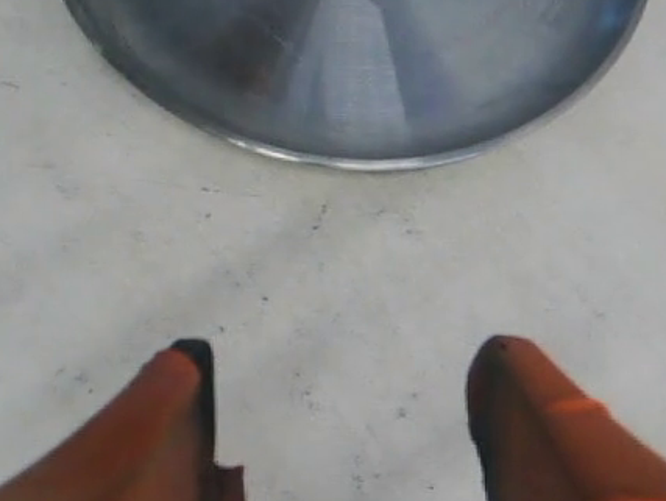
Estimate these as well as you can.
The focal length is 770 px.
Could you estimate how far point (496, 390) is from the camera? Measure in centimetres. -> 11 cm.
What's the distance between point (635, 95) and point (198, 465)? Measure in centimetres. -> 27 cm.
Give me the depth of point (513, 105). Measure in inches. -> 12 in.
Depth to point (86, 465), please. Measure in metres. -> 0.08 m.
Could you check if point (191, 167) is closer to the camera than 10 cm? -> No.
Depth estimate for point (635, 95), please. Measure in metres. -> 0.32 m.
